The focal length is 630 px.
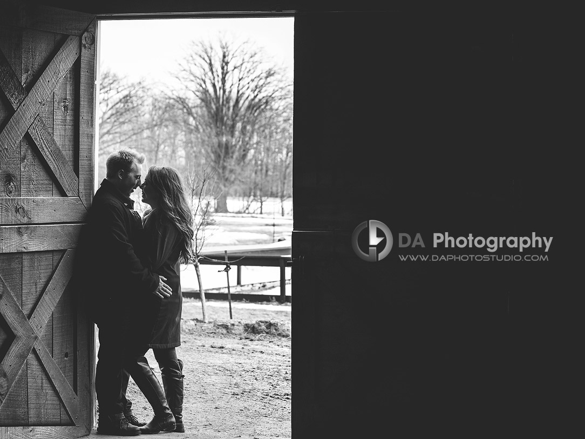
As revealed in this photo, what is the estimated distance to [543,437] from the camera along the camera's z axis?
3865 mm

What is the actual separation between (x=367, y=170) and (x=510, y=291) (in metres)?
1.17

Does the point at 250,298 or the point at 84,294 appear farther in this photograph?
the point at 250,298

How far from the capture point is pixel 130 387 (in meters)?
6.23

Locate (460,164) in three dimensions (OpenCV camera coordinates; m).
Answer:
(1.05, -0.35, 3.93)

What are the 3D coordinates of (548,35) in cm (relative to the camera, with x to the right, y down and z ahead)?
(157, -113, 385)

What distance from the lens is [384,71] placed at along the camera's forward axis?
13.0ft

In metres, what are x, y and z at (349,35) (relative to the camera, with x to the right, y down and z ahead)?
(0.36, -1.16, 3.96)

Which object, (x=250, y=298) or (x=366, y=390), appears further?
(x=250, y=298)

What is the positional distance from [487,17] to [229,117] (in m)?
22.5

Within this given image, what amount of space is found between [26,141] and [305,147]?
177cm

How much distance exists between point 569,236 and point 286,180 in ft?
66.5

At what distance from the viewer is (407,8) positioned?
3.92 m

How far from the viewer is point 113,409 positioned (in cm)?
416

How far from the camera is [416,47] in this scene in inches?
155

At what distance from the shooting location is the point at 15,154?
3.90 meters

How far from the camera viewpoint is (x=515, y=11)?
153 inches

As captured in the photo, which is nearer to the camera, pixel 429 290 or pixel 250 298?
pixel 429 290

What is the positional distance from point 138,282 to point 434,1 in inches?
101

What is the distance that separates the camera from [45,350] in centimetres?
402

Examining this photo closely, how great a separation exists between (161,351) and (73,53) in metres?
2.09
